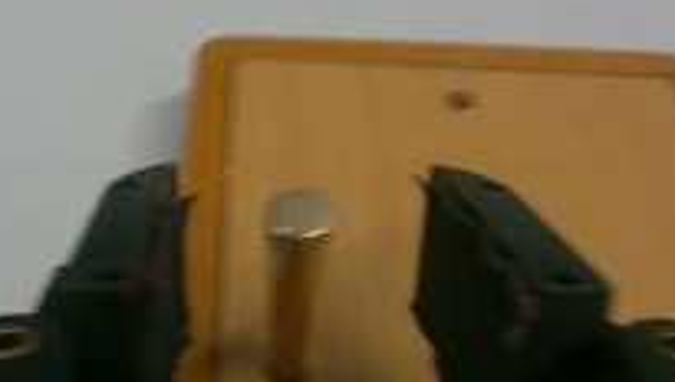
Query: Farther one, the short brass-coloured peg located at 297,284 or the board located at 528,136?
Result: the board
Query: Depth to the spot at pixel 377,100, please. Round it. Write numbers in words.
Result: sixteen centimetres
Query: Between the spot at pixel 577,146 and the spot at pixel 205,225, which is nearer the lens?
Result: the spot at pixel 205,225
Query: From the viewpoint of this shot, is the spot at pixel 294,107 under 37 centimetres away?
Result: yep
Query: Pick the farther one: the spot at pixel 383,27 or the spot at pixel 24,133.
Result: the spot at pixel 383,27
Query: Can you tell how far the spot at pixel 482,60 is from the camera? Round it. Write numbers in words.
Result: seventeen centimetres
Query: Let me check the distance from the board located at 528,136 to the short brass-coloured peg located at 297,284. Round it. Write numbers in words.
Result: nine centimetres
